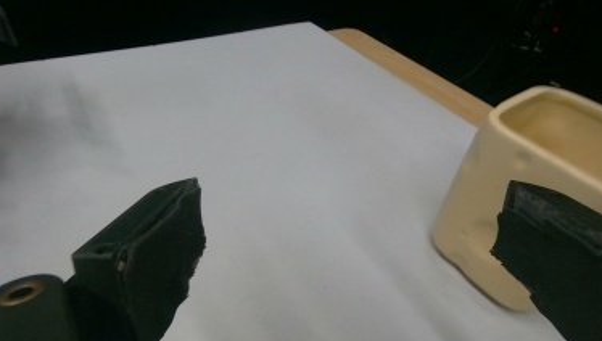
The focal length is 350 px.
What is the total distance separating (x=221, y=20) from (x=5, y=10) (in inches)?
15.47

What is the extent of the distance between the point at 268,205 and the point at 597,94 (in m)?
1.843

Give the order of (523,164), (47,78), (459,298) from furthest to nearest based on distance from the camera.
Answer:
(47,78), (459,298), (523,164)

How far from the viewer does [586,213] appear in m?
0.071

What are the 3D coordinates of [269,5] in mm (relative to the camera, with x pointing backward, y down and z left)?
(-642, -299, 56)

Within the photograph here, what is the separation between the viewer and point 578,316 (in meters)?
0.064

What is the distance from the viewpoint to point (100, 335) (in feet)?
0.206

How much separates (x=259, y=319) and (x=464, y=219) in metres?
0.140

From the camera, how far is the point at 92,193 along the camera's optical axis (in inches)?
10.73

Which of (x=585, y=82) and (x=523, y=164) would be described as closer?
(x=523, y=164)

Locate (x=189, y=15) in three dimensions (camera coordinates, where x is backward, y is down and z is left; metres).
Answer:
(-0.566, -0.247, 0.177)

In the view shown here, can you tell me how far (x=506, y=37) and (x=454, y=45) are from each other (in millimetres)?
191

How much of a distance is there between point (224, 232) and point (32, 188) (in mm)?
153

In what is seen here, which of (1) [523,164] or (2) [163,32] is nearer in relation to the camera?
(1) [523,164]

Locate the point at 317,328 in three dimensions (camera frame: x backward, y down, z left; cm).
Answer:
(-20.4, 9.4, -1.0)

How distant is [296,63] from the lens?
0.463 metres

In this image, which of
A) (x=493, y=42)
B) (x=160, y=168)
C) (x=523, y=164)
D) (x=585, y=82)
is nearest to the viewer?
(x=523, y=164)

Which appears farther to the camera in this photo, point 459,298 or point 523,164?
point 459,298

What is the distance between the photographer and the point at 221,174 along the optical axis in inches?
11.69

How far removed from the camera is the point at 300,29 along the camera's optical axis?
1.816ft

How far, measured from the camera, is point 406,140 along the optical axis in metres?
0.351

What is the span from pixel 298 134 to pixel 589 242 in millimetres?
294

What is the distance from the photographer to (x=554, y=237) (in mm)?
70
